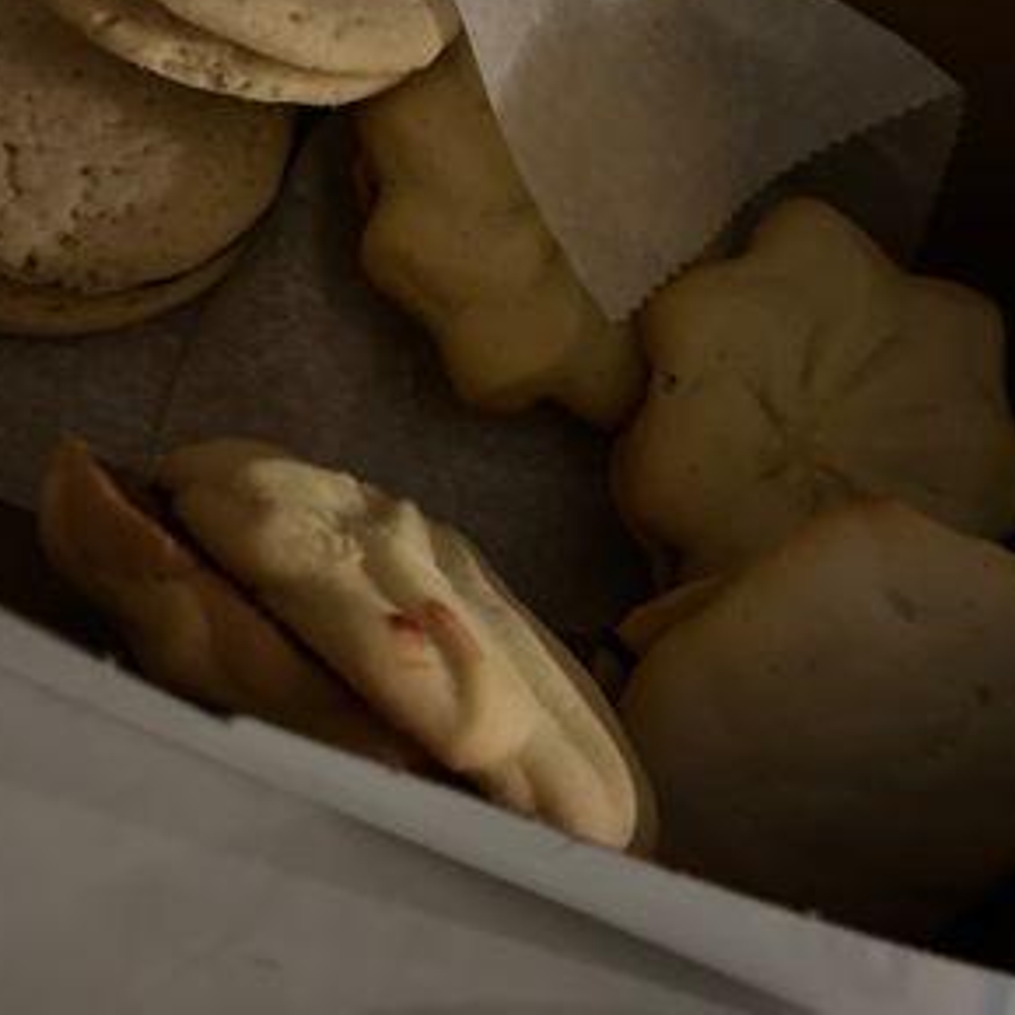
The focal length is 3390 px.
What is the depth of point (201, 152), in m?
0.426
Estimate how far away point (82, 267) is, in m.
0.418
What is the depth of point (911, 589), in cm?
39.9
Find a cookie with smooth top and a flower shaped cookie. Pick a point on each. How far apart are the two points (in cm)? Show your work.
Cookie with smooth top: pixel (19, 138), depth ≈ 41.4 cm
Flower shaped cookie: pixel (817, 397), depth ≈ 44.2 cm
Offset across the image ≈ 10.5 cm
Depth offset = 44.2 - 41.4 = 2.8 cm
Distance = √(offset across the image² + depth offset²) = √(10.5² + 2.8²) = 10.9 cm
